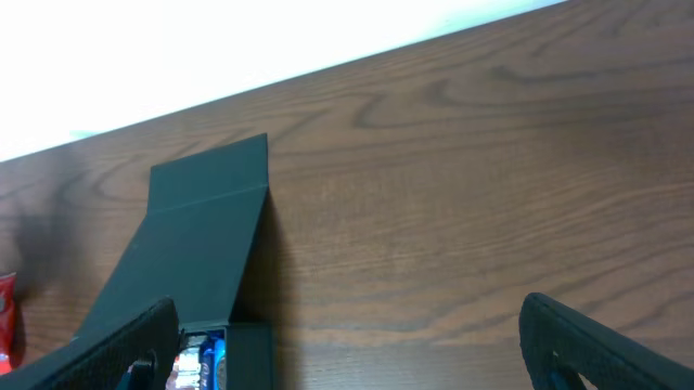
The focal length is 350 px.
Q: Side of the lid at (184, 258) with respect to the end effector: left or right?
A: Left
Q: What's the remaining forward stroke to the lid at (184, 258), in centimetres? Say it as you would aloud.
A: Twenty-six centimetres
